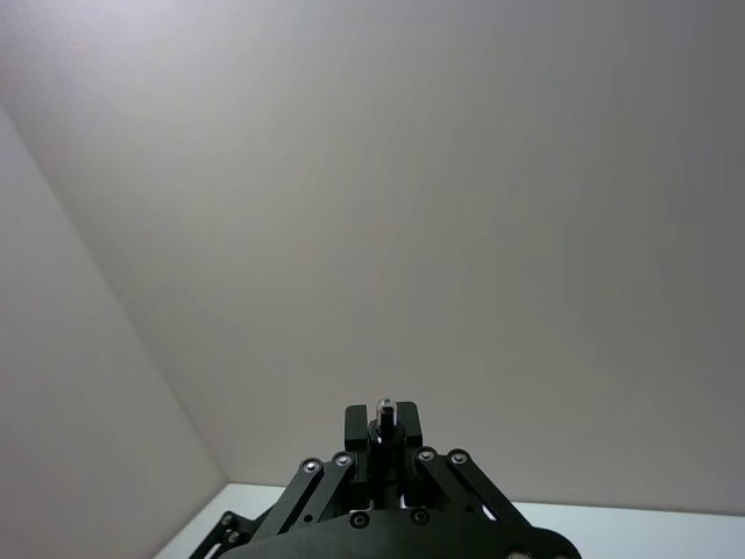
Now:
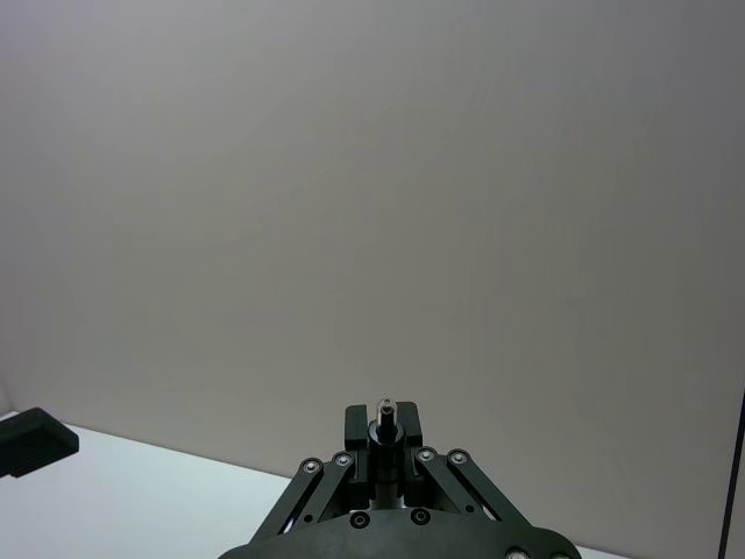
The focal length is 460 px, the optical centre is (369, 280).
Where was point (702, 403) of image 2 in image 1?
out of view
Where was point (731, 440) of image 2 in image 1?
out of view
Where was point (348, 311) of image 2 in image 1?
[469, 345]
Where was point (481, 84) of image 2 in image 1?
[520, 119]
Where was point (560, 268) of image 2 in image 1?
[656, 255]
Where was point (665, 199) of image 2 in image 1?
[743, 161]
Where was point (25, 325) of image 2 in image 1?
[214, 419]
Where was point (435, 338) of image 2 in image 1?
[557, 349]
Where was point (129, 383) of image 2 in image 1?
[306, 449]
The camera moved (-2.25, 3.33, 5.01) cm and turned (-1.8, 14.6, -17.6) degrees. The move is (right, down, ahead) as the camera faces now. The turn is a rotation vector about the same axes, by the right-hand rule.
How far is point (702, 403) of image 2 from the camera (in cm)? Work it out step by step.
In image 1: out of view, so can't triangulate
Depth by eye ≈ 35.5 cm
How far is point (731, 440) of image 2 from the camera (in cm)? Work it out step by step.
In image 1: out of view, so can't triangulate
Depth by eye ≈ 35.5 cm
